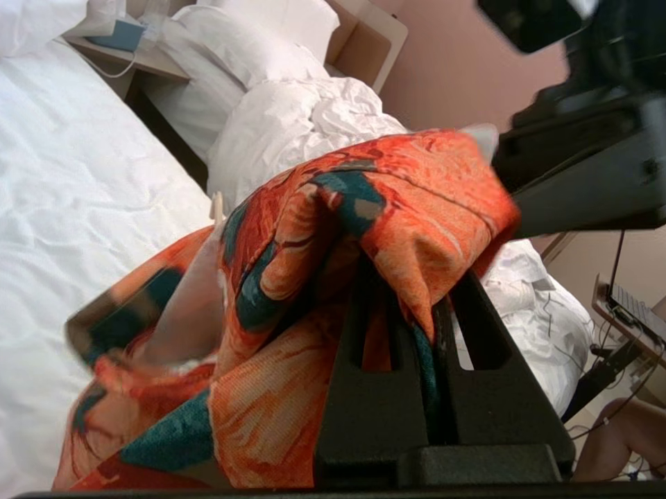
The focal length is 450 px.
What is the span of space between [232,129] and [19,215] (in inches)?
23.90

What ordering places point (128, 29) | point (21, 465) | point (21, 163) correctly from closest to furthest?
point (21, 465) < point (21, 163) < point (128, 29)

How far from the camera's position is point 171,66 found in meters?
1.11

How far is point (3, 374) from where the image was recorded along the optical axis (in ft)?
1.33

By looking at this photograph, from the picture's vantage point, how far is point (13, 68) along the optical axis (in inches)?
29.03

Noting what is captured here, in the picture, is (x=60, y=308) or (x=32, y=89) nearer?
(x=60, y=308)

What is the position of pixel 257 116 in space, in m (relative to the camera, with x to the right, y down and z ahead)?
(-0.171, -0.303, 1.045)

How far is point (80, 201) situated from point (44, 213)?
54mm

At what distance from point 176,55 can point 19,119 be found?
1.780ft

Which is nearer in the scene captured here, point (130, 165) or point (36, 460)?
point (36, 460)

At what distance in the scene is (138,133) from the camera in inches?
30.83

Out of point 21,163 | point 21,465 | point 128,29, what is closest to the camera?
point 21,465

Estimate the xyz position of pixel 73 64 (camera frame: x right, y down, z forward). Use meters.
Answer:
(-0.449, -0.322, 0.816)

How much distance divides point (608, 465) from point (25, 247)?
151.1cm

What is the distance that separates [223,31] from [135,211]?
24.34 inches

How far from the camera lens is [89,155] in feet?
2.24

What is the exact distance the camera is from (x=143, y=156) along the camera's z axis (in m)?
0.74

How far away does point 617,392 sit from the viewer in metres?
1.31

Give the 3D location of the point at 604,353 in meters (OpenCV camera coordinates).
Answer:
(0.806, 0.310, 1.262)

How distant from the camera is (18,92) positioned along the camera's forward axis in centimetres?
70.0

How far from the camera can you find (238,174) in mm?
1080

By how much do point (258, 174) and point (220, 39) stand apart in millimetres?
329

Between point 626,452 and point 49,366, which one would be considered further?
point 626,452
